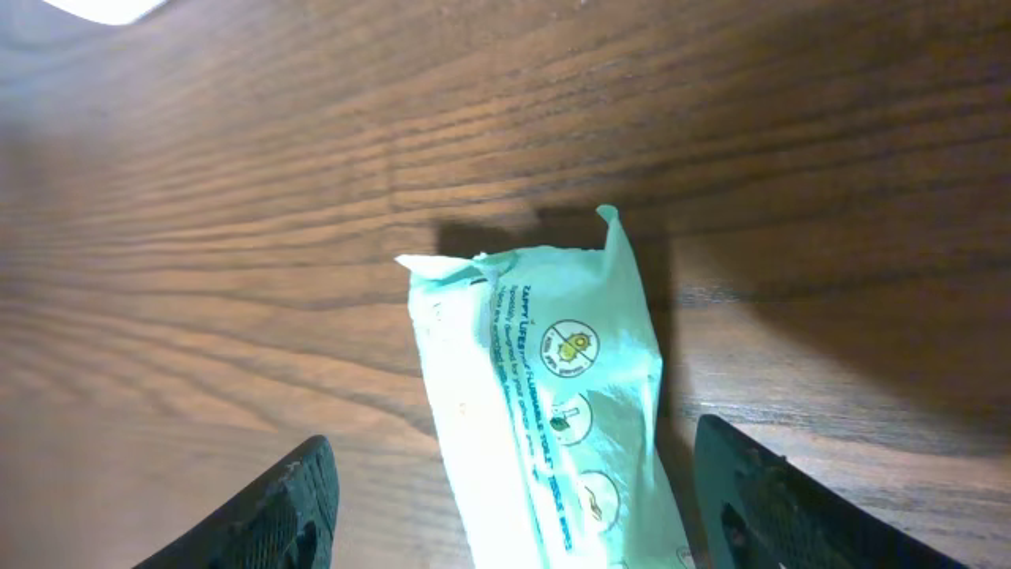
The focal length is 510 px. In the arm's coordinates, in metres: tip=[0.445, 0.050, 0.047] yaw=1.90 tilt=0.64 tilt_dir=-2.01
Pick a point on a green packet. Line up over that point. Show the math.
Green packet: pixel (542, 364)
Spot straight below the gripper: (556, 432)
Gap right in the image ≈ -0.003 m
Gap up in the image ≈ 0.016 m
Image right, in the arm's axes = (cos(yaw), sin(yaw)) = (cos(1.90), sin(1.90)) = (-0.323, 0.946)
Image up, in the arm's axes = (-sin(yaw), cos(yaw)) = (-0.946, -0.323)
Move = gap right · image right + gap up · image up = -0.003 · (-0.323, 0.946) + 0.016 · (-0.946, -0.323) = (-0.014, -0.008) m
Target = tip + move = (0.445, 0.050) + (-0.014, -0.008) = (0.431, 0.042) m
Distance to move = √((-0.014)² + (-0.008)²) = 0.016 m
Lined up to begin with (within 0.02 m)? 0.016 < 0.02, so yes
